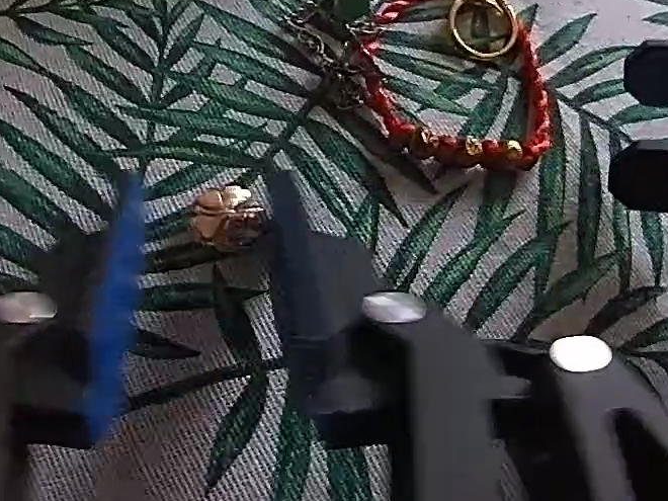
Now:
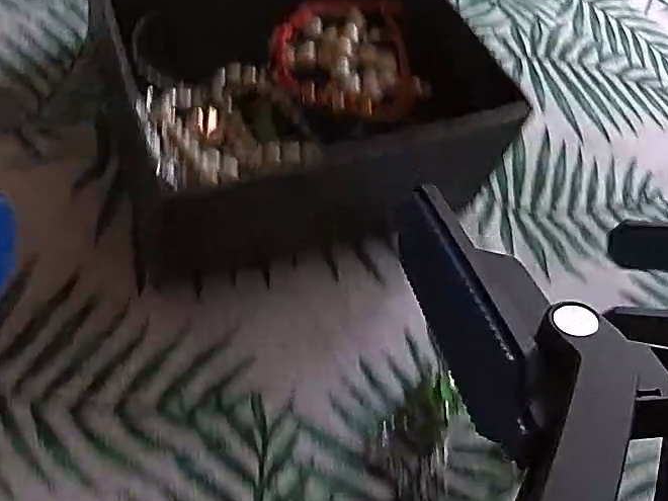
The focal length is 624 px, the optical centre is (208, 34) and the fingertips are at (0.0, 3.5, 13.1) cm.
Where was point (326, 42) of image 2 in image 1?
out of view
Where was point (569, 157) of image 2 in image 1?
out of view
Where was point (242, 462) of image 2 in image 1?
[140, 45]
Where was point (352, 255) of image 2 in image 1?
out of view
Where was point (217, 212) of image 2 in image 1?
out of view
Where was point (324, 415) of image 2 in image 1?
[232, 0]
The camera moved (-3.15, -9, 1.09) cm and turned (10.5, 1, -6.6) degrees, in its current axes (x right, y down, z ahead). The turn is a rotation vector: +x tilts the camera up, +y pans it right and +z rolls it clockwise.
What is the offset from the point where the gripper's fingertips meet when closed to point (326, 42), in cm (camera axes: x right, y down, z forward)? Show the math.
Match in image 1: out of view, so can't triangulate
Depth: about 23.5 cm
Right of the camera = (x - centre x) * depth / focal length = (326 - 208) * 23.5 / 624 = 4.4 cm
Down from the camera = (y - centre y) * depth / focal length = (42 - 34) * 23.5 / 624 = 0.3 cm
From the fingertips = (right, down, depth) - fingertips = (4.4, 0.3, 23.5) - (0.0, 3.5, 13.1) = (4.4, -3.2, 10.4) cm
Between the fingers? no
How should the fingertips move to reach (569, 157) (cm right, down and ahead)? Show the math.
Match in image 1: out of view, so can't triangulate
Depth: about 24.4 cm
Right of the camera: about 16.3 cm
Down from the camera: about 5.5 cm
From the fingertips = (right, down, depth) - fingertips = (16.3, 5.5, 24.4) - (0.0, 3.5, 13.1) = (16.3, 2.0, 11.3) cm
Between the fingers? no
